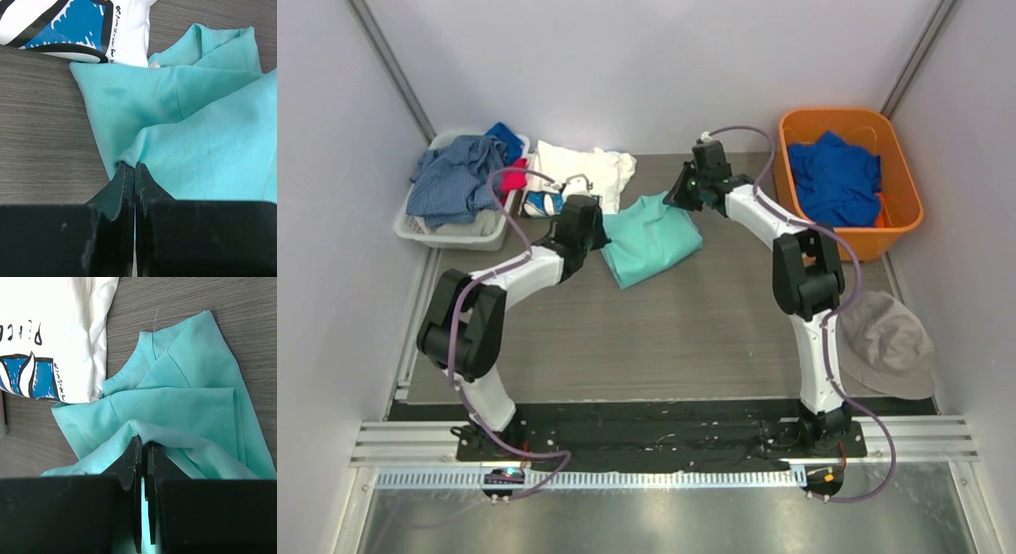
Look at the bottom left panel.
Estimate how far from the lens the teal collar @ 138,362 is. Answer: 0.246 metres.
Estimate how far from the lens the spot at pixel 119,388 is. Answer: 0.261 metres.
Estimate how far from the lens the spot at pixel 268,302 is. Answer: 0.165 metres.
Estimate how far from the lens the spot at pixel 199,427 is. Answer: 0.199 metres.
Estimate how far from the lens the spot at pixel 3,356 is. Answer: 0.346 metres.
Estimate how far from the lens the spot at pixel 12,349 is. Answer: 0.334 metres.
